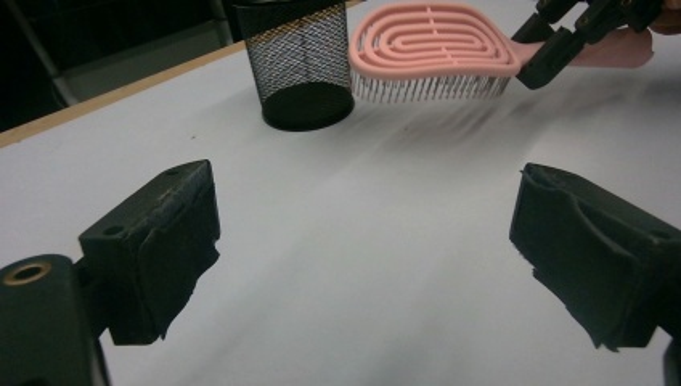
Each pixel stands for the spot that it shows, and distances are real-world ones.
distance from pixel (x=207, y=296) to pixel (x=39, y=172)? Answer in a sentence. That's roughly 21.4 centimeters.
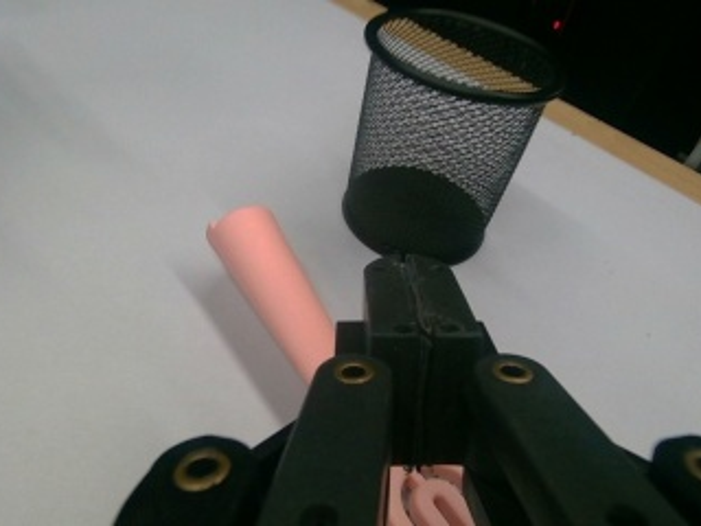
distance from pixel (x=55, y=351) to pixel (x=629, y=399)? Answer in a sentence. That's roughly 24.2 centimeters.
